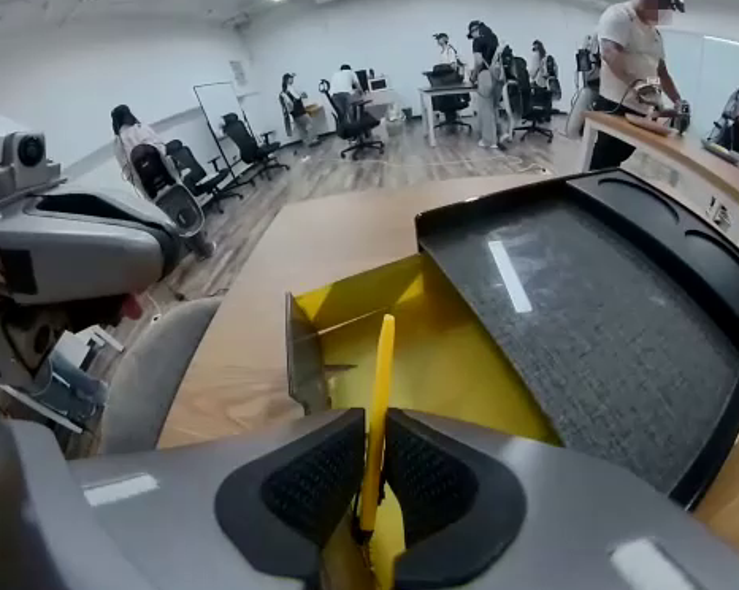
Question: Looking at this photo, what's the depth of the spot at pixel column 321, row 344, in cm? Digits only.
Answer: 19.4

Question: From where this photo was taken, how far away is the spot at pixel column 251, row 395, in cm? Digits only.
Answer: 18.1

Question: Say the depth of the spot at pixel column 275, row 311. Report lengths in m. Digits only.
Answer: 0.240

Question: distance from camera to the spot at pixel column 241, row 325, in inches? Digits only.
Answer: 9.3

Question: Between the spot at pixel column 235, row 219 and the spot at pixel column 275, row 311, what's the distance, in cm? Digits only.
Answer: 293.9

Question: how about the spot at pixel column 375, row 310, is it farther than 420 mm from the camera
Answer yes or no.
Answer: No

